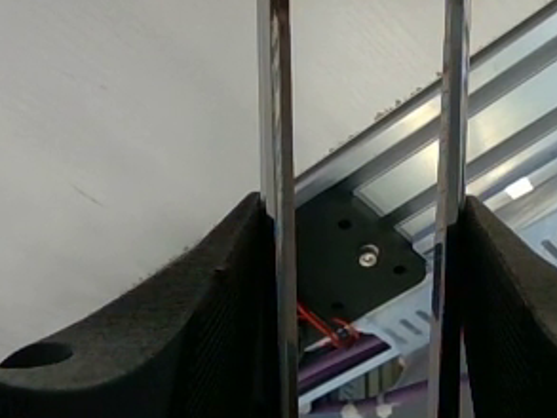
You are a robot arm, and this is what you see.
Is the spot at (527, 38) located more distant from the camera compared to the spot at (295, 274)?
A: Yes
B: No
Answer: B
Which of the two, the spot at (187, 361) or the spot at (257, 40), is further from the camera?
A: the spot at (187, 361)
B: the spot at (257, 40)
Answer: B
At what distance from the camera does the spot at (149, 166) appear?
A: 0.609 meters
B: 0.344 meters
Answer: B
Tell me if the spot at (25, 107) is beyond 0.8 meters from the camera.
A: No
B: Yes
Answer: A
Say the depth of the spot at (419, 25).
A: 0.285 meters
B: 1.281 meters
C: 2.718 meters
D: 0.604 meters
Answer: A
I want to know how far the spot at (257, 40) is from the spot at (25, 107).
A: 0.105 meters
B: 0.072 meters
Answer: A
